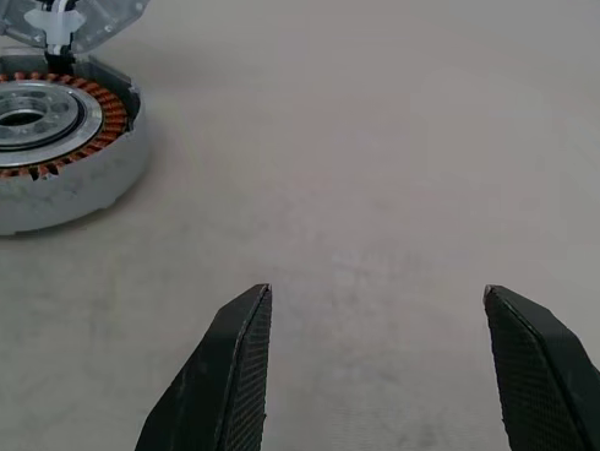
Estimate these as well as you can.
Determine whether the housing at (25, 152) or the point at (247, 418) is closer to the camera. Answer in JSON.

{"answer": "point at (247, 418)"}

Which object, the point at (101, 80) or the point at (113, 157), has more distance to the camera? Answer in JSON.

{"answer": "point at (101, 80)"}

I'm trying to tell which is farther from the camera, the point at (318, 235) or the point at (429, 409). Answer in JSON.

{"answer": "point at (318, 235)"}

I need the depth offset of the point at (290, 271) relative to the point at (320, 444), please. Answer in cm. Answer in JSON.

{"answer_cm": 4.5}

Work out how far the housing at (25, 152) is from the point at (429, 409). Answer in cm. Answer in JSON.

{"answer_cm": 16.6}

